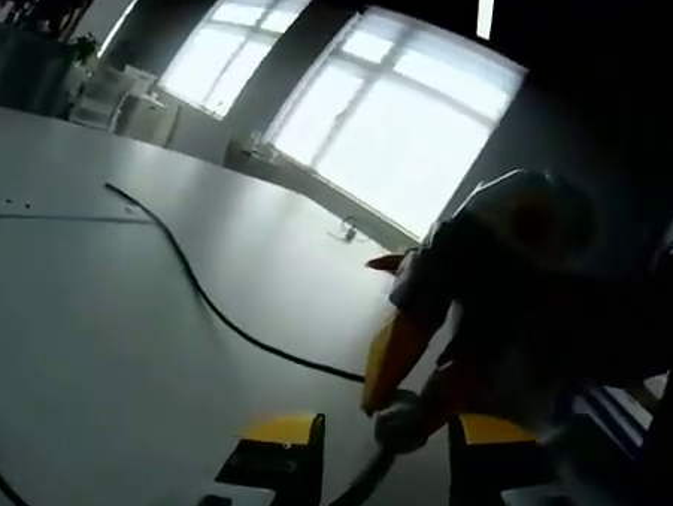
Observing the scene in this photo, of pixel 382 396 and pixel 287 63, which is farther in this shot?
pixel 287 63

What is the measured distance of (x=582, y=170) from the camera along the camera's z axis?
1847 mm

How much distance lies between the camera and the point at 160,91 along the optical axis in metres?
3.709

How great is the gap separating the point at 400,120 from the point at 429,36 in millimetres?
1011

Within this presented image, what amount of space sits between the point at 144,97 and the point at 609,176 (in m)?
4.340

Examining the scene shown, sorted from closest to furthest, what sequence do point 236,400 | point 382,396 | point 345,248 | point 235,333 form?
point 382,396 → point 236,400 → point 235,333 → point 345,248

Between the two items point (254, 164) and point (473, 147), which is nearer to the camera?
point (473, 147)

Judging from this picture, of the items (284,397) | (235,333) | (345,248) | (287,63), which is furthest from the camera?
(287,63)

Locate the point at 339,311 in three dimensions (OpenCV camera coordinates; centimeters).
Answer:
(0.5, 11.3, 61.0)

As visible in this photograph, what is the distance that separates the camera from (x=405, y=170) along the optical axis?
2.524m

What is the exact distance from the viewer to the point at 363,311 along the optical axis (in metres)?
0.684

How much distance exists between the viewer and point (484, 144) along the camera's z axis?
2.199 metres

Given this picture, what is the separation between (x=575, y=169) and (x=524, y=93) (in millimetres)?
772

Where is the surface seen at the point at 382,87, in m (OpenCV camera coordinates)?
(0.376, -1.544, 2.626)

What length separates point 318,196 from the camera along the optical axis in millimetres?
2729

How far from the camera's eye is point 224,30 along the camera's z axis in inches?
135.98

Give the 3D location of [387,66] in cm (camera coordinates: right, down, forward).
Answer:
(41.5, -179.3, 261.9)

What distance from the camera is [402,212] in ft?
8.281

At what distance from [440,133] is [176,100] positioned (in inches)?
135.82

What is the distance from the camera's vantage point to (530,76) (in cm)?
201.8

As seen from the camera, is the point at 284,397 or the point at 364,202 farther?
the point at 364,202

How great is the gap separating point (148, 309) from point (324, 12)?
3789 millimetres

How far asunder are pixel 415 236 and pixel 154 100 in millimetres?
3030
